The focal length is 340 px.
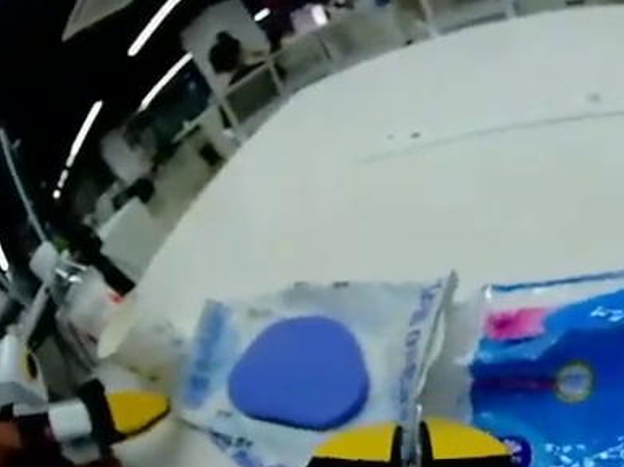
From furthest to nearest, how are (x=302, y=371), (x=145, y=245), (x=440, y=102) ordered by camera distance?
(x=145, y=245)
(x=440, y=102)
(x=302, y=371)

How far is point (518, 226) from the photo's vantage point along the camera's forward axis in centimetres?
18.8

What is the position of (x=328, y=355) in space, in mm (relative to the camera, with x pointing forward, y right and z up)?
(189, 7, -69)

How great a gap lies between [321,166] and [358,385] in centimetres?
31.6

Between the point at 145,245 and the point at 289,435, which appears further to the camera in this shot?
the point at 145,245

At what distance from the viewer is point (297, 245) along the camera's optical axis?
324mm

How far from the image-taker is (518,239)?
182 mm

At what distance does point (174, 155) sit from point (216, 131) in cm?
71.0

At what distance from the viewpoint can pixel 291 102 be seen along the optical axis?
3.047ft

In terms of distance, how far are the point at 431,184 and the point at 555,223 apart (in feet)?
0.387

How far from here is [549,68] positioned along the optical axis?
1.061 feet

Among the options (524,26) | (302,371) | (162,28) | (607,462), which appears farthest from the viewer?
(162,28)

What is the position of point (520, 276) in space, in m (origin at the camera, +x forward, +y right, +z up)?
(0.163, 0.114, -0.022)

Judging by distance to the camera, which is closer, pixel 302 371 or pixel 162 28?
pixel 302 371

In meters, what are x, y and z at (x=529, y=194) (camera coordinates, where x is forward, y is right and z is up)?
(0.201, 0.147, 0.031)

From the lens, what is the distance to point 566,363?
3.88 inches

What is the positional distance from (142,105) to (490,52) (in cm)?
454.2

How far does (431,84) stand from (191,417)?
511 mm

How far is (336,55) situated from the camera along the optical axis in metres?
2.778

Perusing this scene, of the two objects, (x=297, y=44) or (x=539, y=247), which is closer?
(x=539, y=247)

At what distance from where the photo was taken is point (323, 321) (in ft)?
0.684

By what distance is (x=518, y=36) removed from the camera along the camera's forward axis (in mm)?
476
